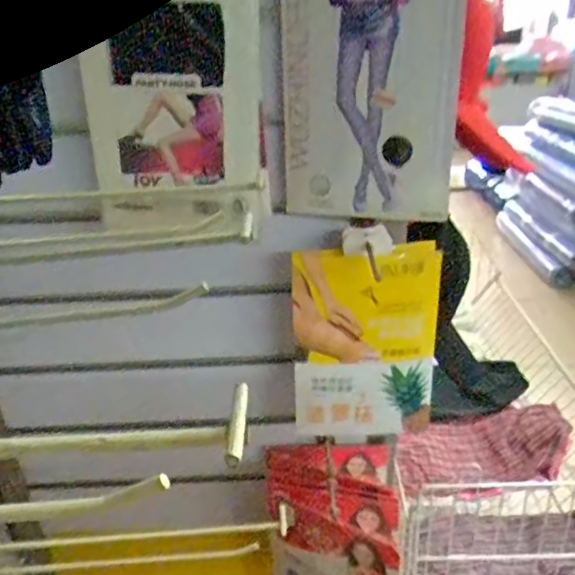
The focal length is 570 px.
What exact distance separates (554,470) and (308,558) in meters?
0.583

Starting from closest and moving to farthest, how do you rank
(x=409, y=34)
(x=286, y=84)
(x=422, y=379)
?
1. (x=409, y=34)
2. (x=286, y=84)
3. (x=422, y=379)

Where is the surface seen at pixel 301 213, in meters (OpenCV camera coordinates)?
(0.016, -0.081, 0.620)

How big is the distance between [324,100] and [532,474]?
0.858 metres

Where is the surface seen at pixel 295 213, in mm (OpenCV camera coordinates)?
(9, -81, 621)

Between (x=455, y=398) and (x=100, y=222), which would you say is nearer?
(x=100, y=222)

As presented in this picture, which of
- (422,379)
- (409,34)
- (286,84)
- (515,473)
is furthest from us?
(515,473)

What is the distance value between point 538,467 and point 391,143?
2.633ft

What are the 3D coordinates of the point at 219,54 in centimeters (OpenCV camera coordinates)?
(-6.0, -20.5, 49.0)

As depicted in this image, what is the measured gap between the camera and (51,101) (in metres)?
0.615

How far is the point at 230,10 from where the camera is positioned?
473 millimetres

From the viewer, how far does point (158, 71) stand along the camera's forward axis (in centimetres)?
49.7

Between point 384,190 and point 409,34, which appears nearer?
point 409,34

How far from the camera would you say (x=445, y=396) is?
116.2cm

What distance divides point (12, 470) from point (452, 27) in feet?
2.743

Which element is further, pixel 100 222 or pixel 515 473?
pixel 515 473

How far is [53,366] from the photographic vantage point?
774 mm

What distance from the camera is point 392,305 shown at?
24.61 inches

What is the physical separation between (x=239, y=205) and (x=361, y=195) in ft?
0.435

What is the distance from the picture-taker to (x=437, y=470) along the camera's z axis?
1.090 metres

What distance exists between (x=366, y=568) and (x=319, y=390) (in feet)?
0.727

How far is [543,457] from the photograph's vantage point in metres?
1.090

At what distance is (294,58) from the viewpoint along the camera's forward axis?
55.4 centimetres
